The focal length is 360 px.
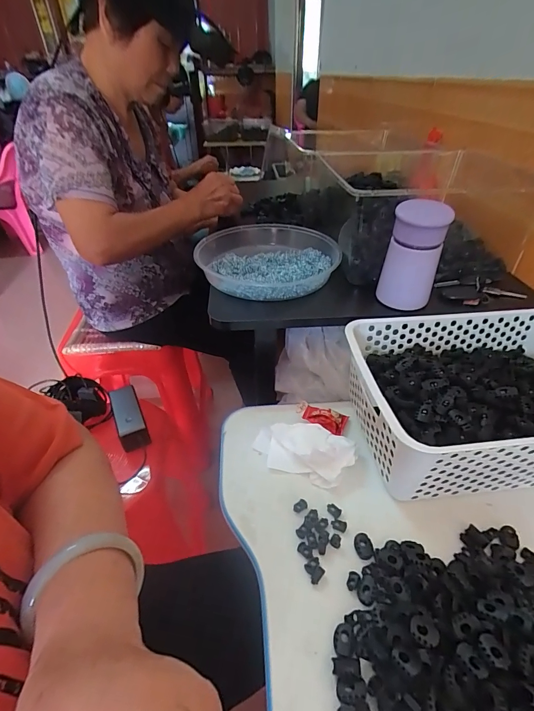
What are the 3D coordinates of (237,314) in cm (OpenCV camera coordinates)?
(-4.3, -5.9, 51.3)

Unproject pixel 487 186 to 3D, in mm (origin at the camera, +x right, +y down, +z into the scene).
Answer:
(448, -344, 727)

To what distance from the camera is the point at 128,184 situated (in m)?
0.759

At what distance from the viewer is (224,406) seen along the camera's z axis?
151.3 centimetres

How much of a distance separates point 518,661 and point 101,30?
1.124 meters

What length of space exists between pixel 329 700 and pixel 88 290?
82.9cm

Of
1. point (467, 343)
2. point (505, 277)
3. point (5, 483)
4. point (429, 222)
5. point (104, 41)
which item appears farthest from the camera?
point (104, 41)

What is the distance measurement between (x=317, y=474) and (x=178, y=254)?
2.255ft

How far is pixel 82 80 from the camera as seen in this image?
734 mm

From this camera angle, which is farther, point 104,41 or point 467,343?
point 104,41

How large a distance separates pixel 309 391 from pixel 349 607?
29.3 centimetres

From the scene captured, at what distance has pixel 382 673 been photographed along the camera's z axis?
264mm

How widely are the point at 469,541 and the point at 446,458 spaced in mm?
99

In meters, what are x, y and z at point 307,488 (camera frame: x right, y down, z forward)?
(0.045, 0.149, 0.400)

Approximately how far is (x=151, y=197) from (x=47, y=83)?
258 mm

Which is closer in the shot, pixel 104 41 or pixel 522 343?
pixel 522 343

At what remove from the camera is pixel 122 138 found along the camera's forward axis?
769mm

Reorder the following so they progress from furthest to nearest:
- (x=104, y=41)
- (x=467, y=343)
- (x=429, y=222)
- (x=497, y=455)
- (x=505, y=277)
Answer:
(x=104, y=41) → (x=505, y=277) → (x=467, y=343) → (x=429, y=222) → (x=497, y=455)

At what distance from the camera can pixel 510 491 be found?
1.297ft

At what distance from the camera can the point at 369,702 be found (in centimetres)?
26.0

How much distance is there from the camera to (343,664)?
271mm

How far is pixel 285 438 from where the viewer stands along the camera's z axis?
1.448 ft

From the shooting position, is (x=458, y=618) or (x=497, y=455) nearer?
(x=458, y=618)
